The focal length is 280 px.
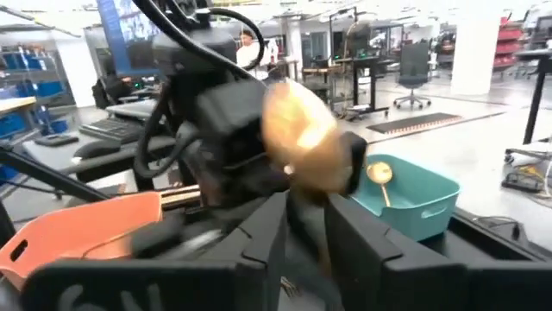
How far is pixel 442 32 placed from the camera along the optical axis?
5042mm

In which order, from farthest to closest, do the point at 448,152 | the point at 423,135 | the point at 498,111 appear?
1. the point at 498,111
2. the point at 423,135
3. the point at 448,152

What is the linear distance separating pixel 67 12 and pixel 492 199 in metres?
5.51

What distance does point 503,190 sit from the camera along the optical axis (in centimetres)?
221.5

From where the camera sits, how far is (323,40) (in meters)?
5.07

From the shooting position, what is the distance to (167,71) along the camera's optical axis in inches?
8.40

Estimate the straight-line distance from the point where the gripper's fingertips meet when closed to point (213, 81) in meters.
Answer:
0.15

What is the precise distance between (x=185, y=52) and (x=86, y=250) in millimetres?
453

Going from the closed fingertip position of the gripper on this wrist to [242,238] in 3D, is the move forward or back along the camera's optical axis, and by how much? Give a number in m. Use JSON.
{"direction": "back", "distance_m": 0.041}

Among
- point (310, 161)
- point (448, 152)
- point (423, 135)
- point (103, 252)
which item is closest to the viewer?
point (310, 161)

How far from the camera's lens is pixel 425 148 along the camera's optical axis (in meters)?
3.23

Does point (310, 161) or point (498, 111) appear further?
point (498, 111)

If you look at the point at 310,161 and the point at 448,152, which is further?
the point at 448,152

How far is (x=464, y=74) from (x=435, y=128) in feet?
5.90

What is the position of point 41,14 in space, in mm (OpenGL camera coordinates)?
(-3343, 1994, -3883)

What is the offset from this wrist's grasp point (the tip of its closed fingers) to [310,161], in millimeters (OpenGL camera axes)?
(3, 16, -13)

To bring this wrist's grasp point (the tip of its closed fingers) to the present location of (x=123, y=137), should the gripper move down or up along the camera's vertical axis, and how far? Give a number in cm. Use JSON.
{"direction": "up", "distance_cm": 7.9}

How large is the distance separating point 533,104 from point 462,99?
247.4 cm

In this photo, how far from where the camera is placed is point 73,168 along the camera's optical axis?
73.0 cm

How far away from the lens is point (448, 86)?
5160 mm

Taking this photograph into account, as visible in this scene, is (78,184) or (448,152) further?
(448,152)

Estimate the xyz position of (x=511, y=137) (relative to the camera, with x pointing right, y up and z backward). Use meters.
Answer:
(2.696, 0.219, -3.225)

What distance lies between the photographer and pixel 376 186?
59.3 cm

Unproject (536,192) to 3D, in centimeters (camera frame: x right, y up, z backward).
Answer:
(197.1, -27.4, -212.8)

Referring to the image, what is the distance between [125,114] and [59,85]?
3.97 metres

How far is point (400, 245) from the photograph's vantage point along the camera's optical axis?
6.6 centimetres

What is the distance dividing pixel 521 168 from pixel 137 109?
3078mm
